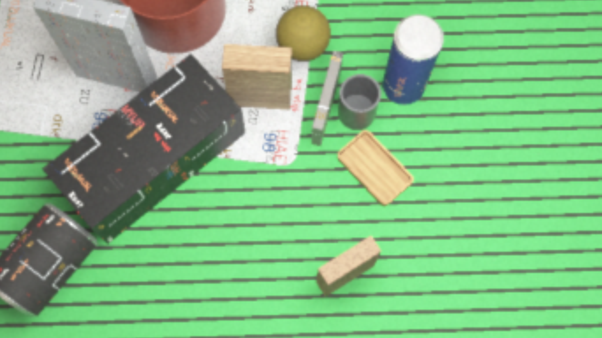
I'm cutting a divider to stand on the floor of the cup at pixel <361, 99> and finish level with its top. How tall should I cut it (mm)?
52 millimetres
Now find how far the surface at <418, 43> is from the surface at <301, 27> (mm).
150 millimetres
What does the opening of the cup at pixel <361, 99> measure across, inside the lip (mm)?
42 millimetres
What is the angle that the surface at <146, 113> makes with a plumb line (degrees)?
90°
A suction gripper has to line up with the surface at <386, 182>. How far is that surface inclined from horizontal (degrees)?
0°
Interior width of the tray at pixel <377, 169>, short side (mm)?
45 millimetres
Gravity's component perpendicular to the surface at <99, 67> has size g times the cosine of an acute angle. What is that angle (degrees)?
90°
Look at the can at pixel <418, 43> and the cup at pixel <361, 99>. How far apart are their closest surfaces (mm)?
17 millimetres
